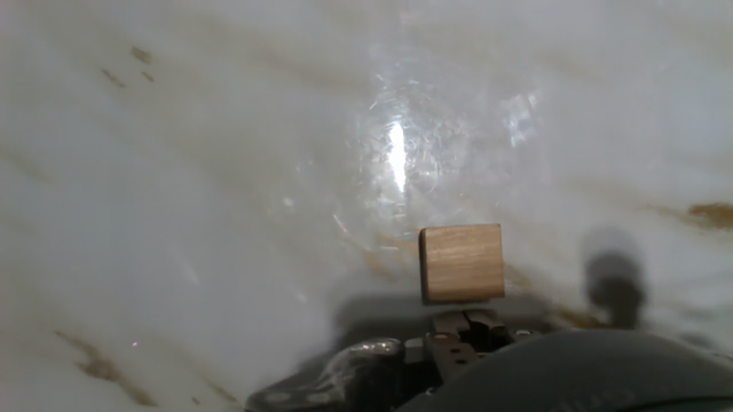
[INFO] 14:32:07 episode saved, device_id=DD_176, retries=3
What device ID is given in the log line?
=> The device ID in the log line is DD_176.
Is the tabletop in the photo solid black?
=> No, it's whitish with brown streaks.
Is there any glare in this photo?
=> Yes, a bright reflection of a light shows on the shiny surface.
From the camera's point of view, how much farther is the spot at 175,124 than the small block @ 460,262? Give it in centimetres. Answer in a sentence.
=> Relative to the small block @ 460,262, the spot at 175,124 is further back by 3 cm.
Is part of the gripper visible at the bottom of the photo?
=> Yes, part of the gripper can be seen along the bottom edge.
